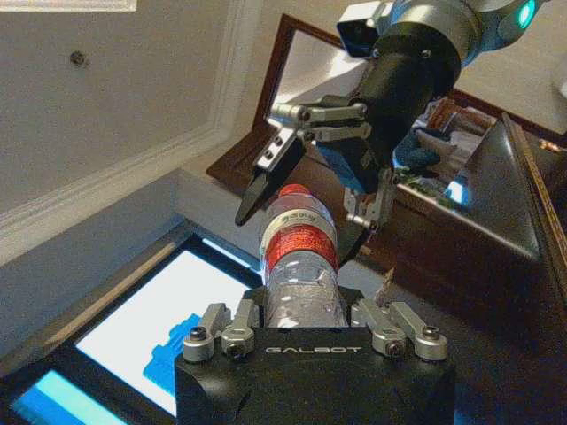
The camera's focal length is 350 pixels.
Looking through the camera, the spot at [218, 189] is about 2.39 m away.
